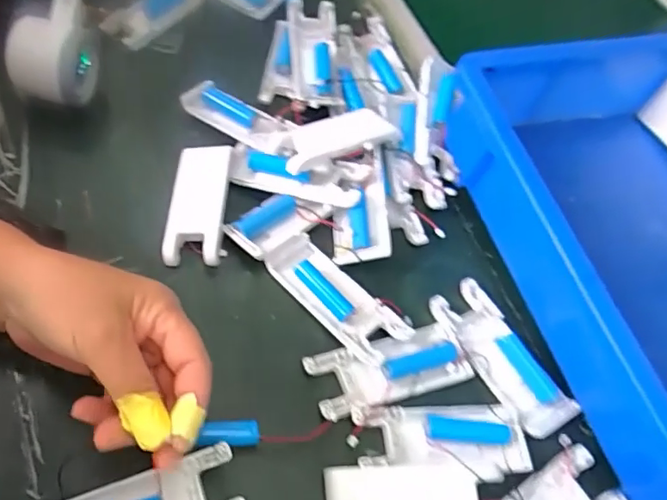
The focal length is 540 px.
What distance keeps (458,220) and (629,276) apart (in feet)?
0.43

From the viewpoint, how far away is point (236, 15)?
20.42 inches

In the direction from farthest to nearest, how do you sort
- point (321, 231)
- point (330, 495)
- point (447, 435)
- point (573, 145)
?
1. point (573, 145)
2. point (321, 231)
3. point (447, 435)
4. point (330, 495)

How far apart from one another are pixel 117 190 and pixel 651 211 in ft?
1.41

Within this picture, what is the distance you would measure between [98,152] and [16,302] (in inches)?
7.55

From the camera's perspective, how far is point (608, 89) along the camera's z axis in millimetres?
497

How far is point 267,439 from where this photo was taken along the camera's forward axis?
322 millimetres

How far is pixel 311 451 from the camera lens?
0.32m

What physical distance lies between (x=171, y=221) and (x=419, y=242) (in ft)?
0.60

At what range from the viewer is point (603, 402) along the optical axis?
1.243 ft

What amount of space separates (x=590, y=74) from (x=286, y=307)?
12.60 inches

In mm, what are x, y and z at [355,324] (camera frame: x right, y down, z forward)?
(13, 51, 367)

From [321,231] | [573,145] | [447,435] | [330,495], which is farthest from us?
[573,145]

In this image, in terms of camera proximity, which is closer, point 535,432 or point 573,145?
point 535,432

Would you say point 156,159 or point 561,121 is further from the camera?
point 561,121

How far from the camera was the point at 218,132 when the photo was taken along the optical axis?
0.43 metres

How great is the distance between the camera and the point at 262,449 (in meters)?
0.32

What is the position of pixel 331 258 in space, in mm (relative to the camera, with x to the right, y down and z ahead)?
(-3, 6, 389)

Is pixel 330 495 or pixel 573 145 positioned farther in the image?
pixel 573 145

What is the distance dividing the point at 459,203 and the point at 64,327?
307 millimetres

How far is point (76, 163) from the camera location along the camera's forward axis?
0.40 m

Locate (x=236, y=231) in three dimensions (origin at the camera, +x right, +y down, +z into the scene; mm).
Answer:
(-71, -13, 377)

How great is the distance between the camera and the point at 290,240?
388 millimetres
